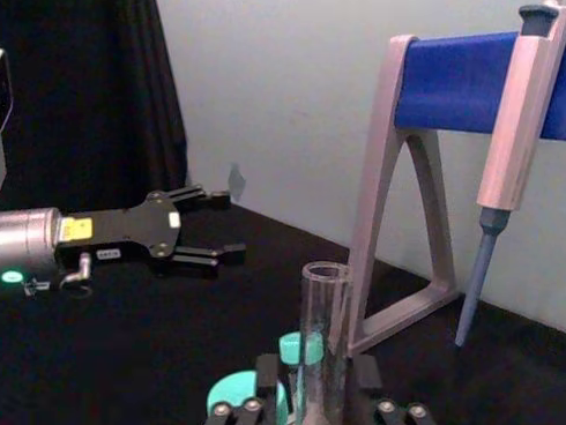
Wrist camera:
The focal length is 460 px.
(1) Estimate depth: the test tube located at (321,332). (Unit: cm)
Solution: 13.7
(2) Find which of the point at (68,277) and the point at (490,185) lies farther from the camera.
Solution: point at (68,277)
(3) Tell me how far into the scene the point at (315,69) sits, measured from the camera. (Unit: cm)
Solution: 62.4
